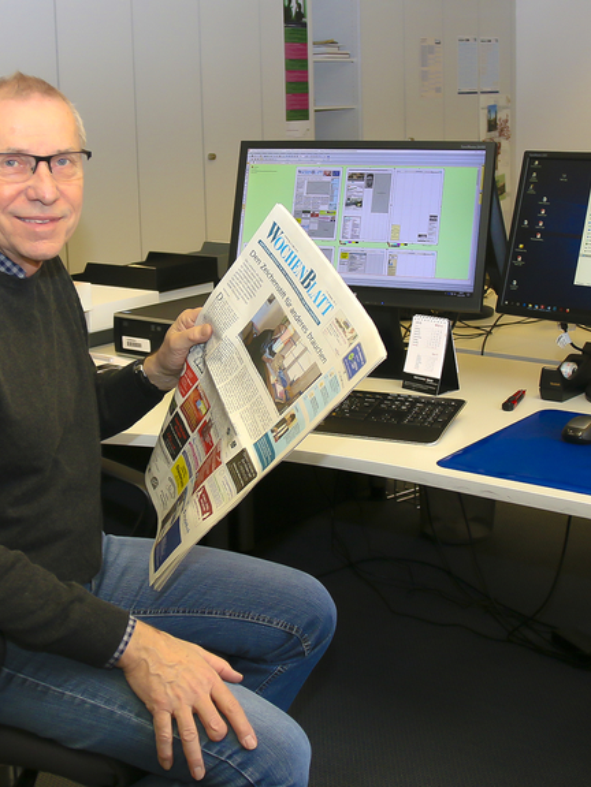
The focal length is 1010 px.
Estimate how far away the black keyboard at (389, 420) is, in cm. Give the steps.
Edges: (315, 432), (464, 401)
True size ≈ 28.1 cm
Size in the image = √((464 - 315)² + (432 - 401)²) = 152 px
Distance = focal length · true size / size in the image = 1010 · 28.1 / 152 = 186.7 cm
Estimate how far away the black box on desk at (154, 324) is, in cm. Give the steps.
Edges: (113, 320), (207, 299)
True size ≈ 22.8 cm
Size in the image = √((207 - 113)² + (320 - 299)²) = 96 px
Distance = focal length · true size / size in the image = 1010 · 22.8 / 96 = 239.9 cm
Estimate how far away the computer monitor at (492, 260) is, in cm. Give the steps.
Edges: (496, 184), (457, 319)
True size ≈ 35.5 cm
Size in the image = √((496 - 457)² + (319 - 184)²) = 141 px
Distance = focal length · true size / size in the image = 1010 · 35.5 / 141 = 254.3 cm
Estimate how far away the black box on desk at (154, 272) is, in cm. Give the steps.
Edges: (72, 276), (219, 276)
True size ≈ 39.1 cm
Size in the image = 219 - 72 = 147 px
Distance = focal length · true size / size in the image = 1010 · 39.1 / 147 = 268.6 cm
